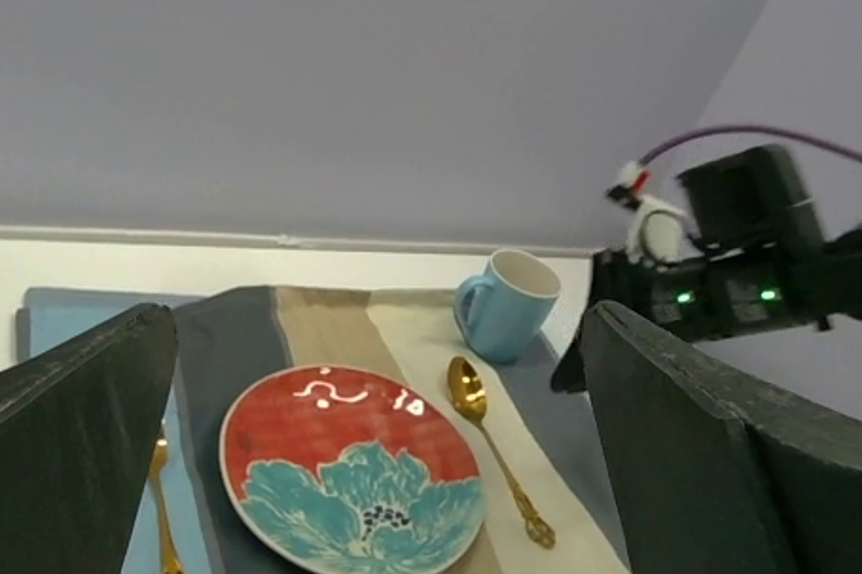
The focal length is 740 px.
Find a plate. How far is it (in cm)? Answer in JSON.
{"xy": [349, 476], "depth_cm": 59.2}
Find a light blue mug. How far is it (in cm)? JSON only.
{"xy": [504, 305], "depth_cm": 75.7}
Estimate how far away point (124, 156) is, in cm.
74.4
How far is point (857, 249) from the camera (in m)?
0.440
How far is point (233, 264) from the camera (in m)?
0.792
